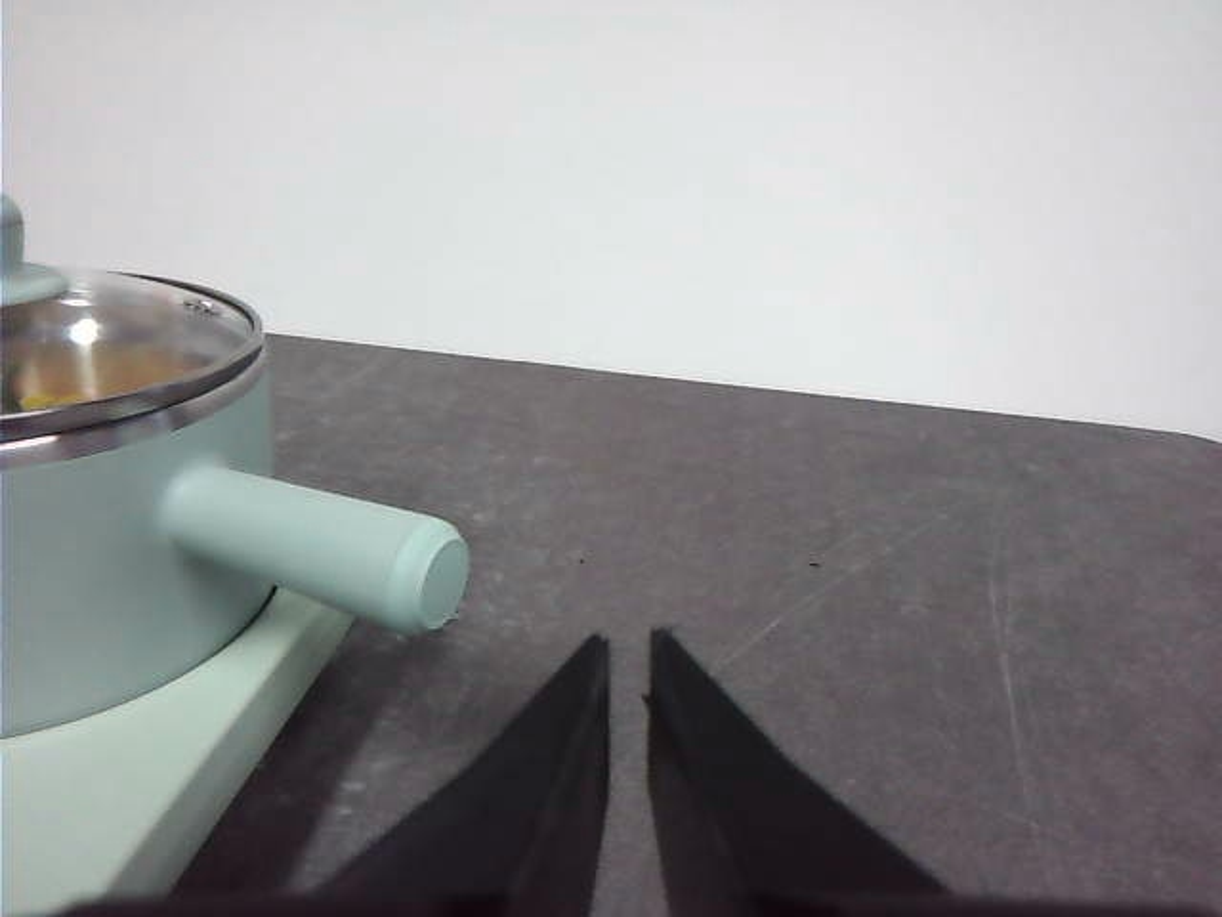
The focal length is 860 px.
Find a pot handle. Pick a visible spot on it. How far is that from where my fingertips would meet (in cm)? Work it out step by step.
Where the fingertips would meet: pixel (632, 662), depth ≈ 12.3 cm
Pot handle: pixel (388, 564), depth ≈ 21.7 cm
Forward = object depth - fingertip depth = 21.7 - 12.3 = 9.4 cm
Right of the fingertips ≈ -6.1 cm
Down from the fingertips ≈ -0.2 cm
Total distance = sqrt(forward^2 + right^2 + down^2) = sqrt(9.4^2 + (-6.1)^2 + (-0.2)^2) = 11.2 cm
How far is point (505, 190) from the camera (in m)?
0.707
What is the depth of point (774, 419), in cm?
67.9
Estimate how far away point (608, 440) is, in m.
0.608
